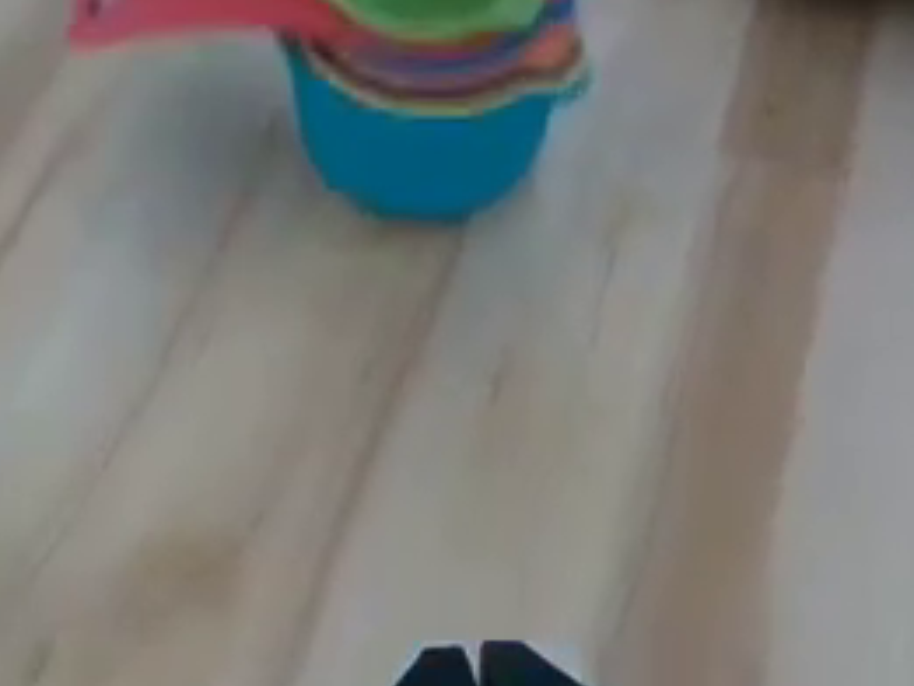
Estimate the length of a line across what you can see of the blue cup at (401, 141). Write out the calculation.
Actual span ≈ 7.1 cm
Endpoints: (298, 122), (529, 166)
Apparent span = √((529 − 298)² + (166 − 122)²) = 235 px
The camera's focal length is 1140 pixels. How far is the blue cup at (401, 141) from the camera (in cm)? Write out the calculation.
Distance from the camera = focal length × actual span ÷ apparent span = 1140 × 7.1 ÷ 235 = 34.4 cm
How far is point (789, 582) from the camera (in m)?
0.317
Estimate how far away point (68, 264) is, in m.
0.355
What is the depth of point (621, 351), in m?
0.348
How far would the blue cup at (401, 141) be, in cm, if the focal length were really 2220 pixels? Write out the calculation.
Distance from the camera = focal length × actual span ÷ apparent span = 2220 × 7.1 ÷ 235 = 67.1 cm
